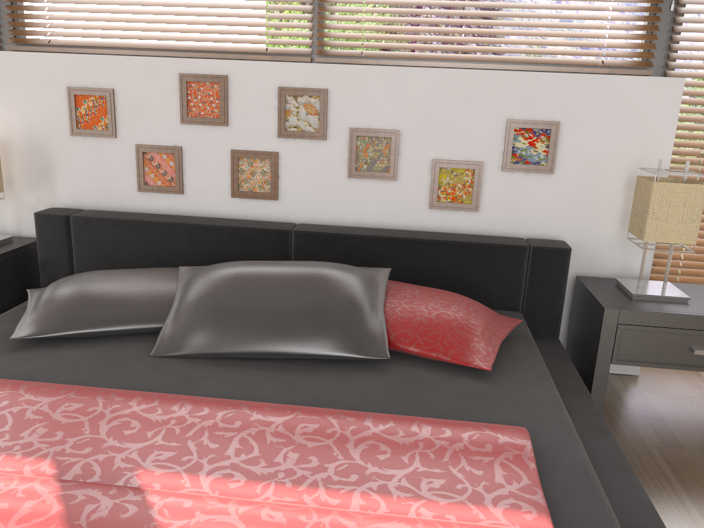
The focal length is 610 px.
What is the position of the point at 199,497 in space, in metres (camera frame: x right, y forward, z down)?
(-0.28, 1.13, 0.43)

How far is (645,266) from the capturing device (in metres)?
2.46

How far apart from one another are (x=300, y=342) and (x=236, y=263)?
1.27 ft

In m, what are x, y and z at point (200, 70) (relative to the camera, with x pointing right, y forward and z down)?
(-0.61, 2.46, -0.78)

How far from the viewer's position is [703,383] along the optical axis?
2.51 m

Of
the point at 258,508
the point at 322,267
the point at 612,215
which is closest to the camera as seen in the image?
the point at 258,508

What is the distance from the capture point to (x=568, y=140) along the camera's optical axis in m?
2.37

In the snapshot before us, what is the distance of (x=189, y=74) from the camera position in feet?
8.06

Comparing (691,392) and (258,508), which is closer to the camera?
(258,508)

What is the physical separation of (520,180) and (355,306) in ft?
3.23

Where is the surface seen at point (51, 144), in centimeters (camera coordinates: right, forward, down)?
(-128, 261, -51)

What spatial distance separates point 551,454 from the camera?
1.40 m

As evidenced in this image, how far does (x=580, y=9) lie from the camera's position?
2.49m

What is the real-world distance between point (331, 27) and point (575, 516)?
2.14 metres

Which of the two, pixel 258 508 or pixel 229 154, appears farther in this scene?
pixel 229 154

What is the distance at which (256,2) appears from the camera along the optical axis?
8.82 ft

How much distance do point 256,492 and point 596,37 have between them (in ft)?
7.38

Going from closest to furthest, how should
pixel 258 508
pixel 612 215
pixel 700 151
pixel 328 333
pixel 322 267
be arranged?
pixel 258 508
pixel 328 333
pixel 322 267
pixel 612 215
pixel 700 151

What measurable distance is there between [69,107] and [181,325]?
1271mm

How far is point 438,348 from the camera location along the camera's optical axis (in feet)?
5.99

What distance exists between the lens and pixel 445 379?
1.75m

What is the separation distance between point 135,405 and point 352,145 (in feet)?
4.57

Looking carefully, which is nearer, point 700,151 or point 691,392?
point 691,392
